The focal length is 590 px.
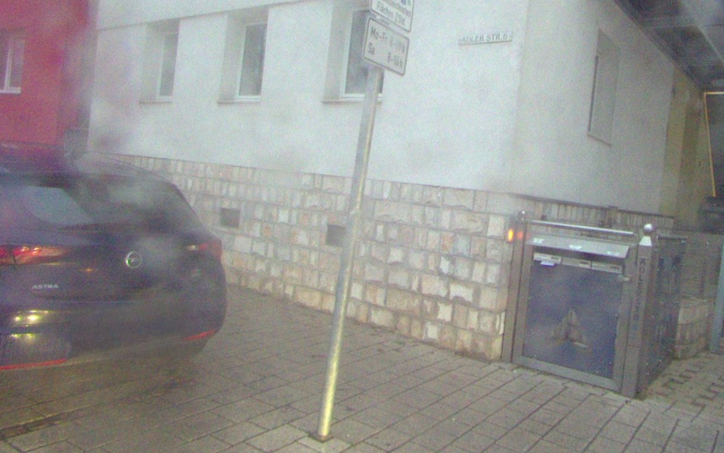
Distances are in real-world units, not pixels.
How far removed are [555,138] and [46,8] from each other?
32.0 feet

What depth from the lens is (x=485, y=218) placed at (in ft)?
17.3

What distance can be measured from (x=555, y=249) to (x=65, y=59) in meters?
9.26

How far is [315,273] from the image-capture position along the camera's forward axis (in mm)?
6708

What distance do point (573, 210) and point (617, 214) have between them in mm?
1065

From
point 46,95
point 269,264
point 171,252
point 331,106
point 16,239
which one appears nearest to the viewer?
point 16,239

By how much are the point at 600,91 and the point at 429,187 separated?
118 inches

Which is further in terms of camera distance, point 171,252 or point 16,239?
point 171,252

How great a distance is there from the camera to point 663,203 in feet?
29.4

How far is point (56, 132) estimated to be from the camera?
429 inches

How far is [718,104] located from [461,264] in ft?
25.8

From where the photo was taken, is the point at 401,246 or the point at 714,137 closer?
the point at 401,246

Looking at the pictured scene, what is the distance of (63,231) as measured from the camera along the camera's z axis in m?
3.45

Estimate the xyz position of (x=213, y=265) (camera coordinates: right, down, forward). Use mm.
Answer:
(-1003, 253, 4195)

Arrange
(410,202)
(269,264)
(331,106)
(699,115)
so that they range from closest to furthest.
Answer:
(410,202) < (331,106) < (269,264) < (699,115)

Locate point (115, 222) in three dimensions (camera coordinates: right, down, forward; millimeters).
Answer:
(-1409, -23, 3592)

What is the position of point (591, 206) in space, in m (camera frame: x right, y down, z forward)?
(2.68, -0.22, 6.56)

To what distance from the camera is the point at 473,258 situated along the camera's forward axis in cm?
536

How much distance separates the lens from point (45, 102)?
11103 mm

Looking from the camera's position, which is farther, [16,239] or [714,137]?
[714,137]

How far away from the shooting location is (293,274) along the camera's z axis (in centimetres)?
693

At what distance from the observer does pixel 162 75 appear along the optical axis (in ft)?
30.8

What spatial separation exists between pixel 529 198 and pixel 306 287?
280cm
